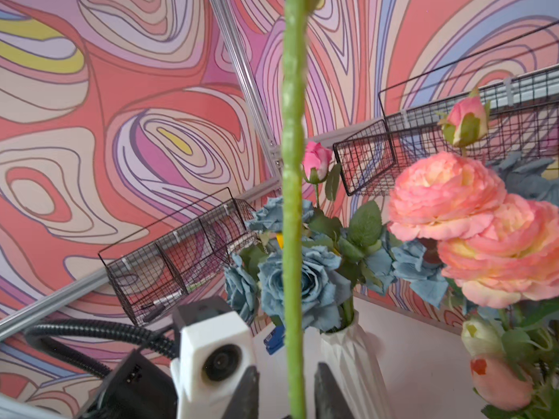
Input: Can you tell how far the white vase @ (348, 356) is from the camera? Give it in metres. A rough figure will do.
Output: 0.40 m
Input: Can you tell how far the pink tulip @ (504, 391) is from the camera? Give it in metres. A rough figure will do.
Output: 0.20 m
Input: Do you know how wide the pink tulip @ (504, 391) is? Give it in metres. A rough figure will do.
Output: 0.03 m
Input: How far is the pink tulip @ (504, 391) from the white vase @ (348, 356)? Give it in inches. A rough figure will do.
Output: 9 in
